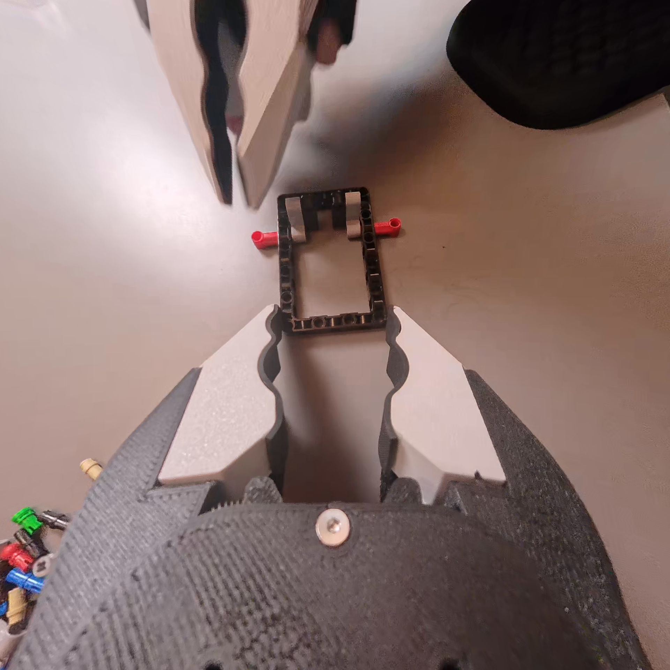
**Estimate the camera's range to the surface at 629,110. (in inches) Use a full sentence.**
The surface at 629,110 sits 7.5 inches from the camera.

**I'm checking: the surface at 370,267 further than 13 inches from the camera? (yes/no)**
No

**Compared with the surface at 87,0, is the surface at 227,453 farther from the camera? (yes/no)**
No

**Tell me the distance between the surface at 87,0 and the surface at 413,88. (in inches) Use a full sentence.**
The surface at 87,0 and the surface at 413,88 sit about 11.6 inches from each other.

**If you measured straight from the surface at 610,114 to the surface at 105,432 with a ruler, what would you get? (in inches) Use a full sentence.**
The distance of the surface at 610,114 from the surface at 105,432 is about 14.4 inches.

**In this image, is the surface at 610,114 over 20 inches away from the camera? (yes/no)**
No

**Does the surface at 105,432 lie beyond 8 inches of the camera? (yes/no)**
No

